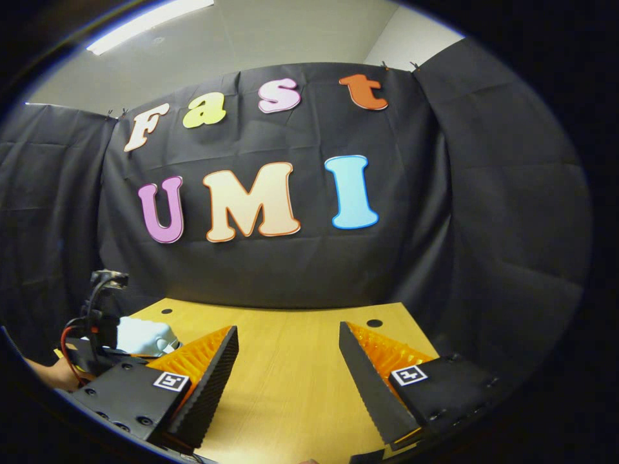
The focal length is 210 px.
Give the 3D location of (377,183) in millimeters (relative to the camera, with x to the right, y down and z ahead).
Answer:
(271, -213, 765)

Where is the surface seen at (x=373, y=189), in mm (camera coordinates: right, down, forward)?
(252, -185, 764)

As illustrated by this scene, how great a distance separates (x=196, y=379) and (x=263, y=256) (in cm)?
71.0

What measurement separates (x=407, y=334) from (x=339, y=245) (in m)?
0.44

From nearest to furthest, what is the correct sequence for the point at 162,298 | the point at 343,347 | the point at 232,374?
the point at 343,347 → the point at 232,374 → the point at 162,298

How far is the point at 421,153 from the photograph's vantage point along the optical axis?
0.76 meters

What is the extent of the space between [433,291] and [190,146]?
1327mm

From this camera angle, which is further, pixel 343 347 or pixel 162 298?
pixel 162 298

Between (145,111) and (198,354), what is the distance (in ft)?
4.71

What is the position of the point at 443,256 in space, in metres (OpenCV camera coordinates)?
(0.608, 0.117, 0.788)

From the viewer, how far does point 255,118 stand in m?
0.76

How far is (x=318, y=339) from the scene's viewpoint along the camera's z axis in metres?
0.56

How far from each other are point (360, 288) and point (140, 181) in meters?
1.15

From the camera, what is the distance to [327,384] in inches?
14.24

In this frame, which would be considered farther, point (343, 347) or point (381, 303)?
point (381, 303)

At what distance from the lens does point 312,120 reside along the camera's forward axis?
76.2 centimetres

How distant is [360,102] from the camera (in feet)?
2.51

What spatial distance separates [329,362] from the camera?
17.61 inches

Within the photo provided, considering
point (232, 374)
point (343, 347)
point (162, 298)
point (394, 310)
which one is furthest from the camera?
point (162, 298)

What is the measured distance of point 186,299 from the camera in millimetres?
779

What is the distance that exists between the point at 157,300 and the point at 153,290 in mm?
64

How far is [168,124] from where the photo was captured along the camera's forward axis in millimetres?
737
